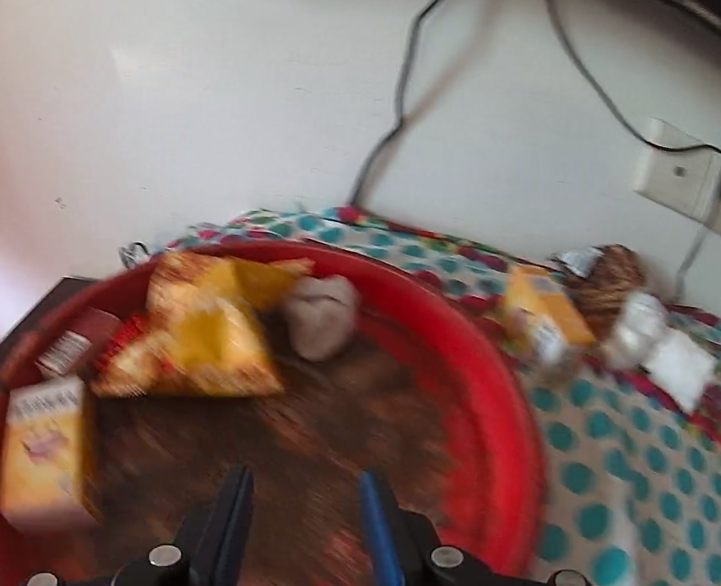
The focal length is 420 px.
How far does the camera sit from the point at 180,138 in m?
0.430

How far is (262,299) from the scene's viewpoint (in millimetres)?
259

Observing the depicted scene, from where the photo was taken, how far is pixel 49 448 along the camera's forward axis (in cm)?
16.2

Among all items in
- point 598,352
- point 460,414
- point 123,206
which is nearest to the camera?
point 460,414

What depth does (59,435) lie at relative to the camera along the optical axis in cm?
16.9

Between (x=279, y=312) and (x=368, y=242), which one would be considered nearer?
(x=279, y=312)

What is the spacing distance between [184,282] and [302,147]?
0.711 ft

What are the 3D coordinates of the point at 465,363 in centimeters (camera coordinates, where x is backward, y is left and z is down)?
(-27.1, -7.1, 4.5)

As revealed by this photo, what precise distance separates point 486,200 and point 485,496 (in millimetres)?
300

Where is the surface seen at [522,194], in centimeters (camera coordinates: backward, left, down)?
(-40.1, -16.7, -10.5)

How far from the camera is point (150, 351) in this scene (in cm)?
21.9

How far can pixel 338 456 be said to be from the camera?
0.221 meters

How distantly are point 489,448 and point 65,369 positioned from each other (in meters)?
0.267

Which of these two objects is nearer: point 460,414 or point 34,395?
point 34,395

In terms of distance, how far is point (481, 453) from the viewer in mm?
231

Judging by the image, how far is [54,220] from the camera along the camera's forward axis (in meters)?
0.526

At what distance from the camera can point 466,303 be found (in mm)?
352

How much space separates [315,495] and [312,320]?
112 millimetres

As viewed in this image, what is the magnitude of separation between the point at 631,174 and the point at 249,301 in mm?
390

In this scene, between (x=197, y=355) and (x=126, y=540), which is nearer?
(x=126, y=540)

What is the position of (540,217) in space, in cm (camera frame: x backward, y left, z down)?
(-41.0, -19.1, -8.5)

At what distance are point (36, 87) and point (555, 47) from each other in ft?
2.027

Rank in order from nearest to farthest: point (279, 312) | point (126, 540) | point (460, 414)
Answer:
point (126, 540) → point (460, 414) → point (279, 312)
